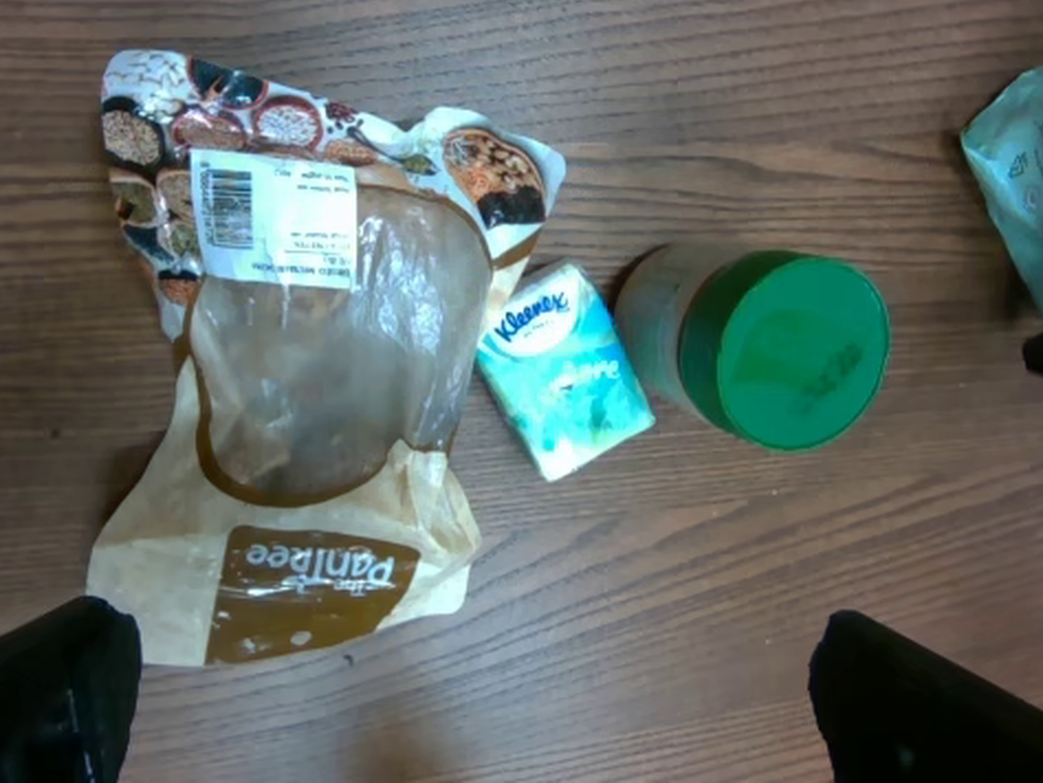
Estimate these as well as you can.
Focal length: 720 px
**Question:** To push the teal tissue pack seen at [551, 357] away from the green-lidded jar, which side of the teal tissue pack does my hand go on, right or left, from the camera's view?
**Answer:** Right.

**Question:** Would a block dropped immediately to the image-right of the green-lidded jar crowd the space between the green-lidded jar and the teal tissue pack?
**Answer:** No.

